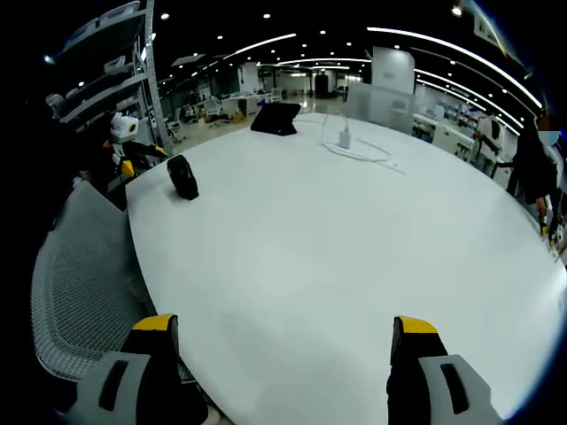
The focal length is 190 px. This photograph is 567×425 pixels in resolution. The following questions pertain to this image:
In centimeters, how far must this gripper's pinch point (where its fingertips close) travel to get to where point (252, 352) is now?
8.2

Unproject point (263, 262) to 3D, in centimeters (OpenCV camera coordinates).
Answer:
(-2.7, 4.8, 23.8)

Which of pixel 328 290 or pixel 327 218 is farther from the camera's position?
pixel 327 218

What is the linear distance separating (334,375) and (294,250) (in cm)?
16.6

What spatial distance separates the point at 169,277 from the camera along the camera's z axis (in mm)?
221

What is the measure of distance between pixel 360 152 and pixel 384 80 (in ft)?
14.560

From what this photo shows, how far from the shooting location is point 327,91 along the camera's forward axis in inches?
183.34

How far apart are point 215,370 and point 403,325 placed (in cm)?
17.5

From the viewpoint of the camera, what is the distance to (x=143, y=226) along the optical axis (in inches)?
11.92

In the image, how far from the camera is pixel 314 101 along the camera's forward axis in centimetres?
427.1

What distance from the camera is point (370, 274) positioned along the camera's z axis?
21.7 cm

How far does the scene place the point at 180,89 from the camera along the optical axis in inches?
148.47

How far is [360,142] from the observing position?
0.553 meters

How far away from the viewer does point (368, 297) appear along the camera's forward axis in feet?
0.637

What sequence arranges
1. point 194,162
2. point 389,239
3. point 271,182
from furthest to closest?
point 194,162
point 271,182
point 389,239

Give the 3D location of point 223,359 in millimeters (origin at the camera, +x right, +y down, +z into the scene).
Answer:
(-62, 137, 149)

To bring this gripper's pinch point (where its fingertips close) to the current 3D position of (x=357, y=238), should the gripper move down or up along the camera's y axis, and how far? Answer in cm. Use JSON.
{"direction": "up", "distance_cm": 4.2}

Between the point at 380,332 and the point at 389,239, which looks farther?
the point at 389,239

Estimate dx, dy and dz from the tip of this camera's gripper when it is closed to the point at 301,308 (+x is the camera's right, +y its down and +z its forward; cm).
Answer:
(1.5, 3.0, 6.7)

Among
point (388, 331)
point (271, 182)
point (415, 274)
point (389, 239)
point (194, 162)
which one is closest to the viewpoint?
point (388, 331)

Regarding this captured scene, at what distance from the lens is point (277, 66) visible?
14.224 ft

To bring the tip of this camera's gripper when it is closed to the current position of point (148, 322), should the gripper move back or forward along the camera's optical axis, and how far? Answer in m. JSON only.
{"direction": "back", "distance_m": 0.047}

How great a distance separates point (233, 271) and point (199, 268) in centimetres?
5.0

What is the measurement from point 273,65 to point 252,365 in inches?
259.87

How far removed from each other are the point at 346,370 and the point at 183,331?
0.181 m

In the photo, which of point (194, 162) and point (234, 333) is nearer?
point (234, 333)

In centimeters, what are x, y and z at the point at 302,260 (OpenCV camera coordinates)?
(2.3, 4.6, 23.9)
